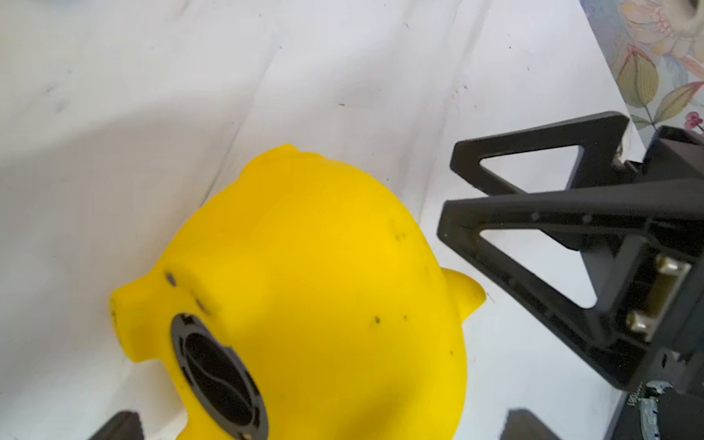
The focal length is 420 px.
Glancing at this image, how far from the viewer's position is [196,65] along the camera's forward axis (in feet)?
0.650

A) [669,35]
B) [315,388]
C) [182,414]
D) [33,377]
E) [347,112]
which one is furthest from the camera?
[669,35]

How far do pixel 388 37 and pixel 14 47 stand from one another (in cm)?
21.1

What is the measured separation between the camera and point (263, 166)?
129 millimetres

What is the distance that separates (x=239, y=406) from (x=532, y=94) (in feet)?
1.186

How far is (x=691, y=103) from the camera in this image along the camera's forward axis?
52.3cm

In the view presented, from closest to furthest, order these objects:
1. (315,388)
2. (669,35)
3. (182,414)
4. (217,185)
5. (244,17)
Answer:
1. (315,388)
2. (182,414)
3. (217,185)
4. (244,17)
5. (669,35)

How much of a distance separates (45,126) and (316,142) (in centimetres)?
12.7

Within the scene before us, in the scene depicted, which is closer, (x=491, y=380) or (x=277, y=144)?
(x=277, y=144)

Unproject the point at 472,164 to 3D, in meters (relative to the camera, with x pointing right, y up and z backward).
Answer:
(0.059, 0.027, -0.213)

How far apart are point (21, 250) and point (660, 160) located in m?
0.246

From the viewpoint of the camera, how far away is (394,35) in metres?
0.287

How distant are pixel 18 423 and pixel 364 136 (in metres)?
0.203

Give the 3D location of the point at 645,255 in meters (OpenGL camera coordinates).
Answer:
(0.087, -0.009, -0.132)

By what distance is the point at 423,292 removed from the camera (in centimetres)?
12.4

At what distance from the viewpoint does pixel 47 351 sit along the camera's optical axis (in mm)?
147

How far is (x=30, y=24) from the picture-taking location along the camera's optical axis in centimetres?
15.8

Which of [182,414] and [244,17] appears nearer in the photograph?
[182,414]

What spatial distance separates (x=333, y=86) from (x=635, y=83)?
0.482 meters

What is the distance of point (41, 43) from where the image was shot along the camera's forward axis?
16.0 cm

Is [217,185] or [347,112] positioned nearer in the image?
[217,185]

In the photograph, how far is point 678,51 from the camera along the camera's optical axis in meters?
0.506

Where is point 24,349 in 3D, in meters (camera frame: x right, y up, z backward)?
(-0.117, -0.043, -0.144)
